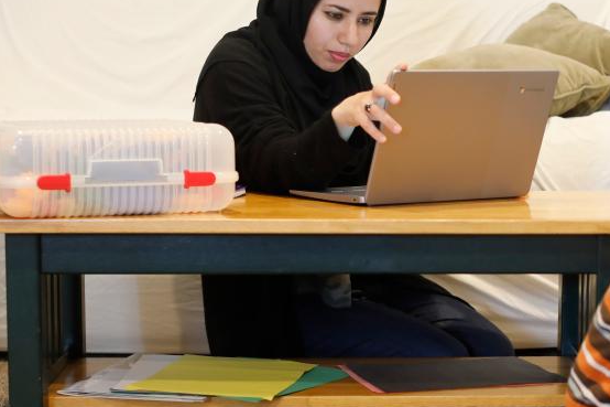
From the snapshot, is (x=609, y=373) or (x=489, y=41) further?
(x=489, y=41)

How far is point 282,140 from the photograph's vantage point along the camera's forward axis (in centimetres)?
181

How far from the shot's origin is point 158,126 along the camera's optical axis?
166 centimetres

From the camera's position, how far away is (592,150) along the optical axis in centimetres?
232

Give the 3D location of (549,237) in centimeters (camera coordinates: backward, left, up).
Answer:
(-160, -33, -5)

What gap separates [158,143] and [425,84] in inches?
14.3

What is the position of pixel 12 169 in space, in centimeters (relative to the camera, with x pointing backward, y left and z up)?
(-158, 38, 4)

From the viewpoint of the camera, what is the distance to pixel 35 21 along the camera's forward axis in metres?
2.89

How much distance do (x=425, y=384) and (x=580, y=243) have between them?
30 centimetres

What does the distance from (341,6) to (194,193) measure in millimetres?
475

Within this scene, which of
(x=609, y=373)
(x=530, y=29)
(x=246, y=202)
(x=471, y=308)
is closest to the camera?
(x=609, y=373)

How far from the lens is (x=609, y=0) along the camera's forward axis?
289 cm

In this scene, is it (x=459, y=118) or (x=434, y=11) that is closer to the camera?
(x=459, y=118)

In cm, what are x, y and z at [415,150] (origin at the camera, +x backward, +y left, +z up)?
(-165, -15, 7)

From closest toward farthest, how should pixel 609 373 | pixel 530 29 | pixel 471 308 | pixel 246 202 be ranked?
pixel 609 373 → pixel 246 202 → pixel 471 308 → pixel 530 29

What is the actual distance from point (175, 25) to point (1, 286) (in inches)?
32.5

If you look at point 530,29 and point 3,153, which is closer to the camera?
point 3,153

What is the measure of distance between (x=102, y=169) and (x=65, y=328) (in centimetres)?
46

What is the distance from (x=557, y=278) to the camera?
2.33 m

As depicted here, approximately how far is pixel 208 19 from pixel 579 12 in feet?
2.93

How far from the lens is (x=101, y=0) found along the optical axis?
292 cm

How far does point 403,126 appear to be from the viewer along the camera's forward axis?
161cm

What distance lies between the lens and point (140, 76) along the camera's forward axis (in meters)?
2.83
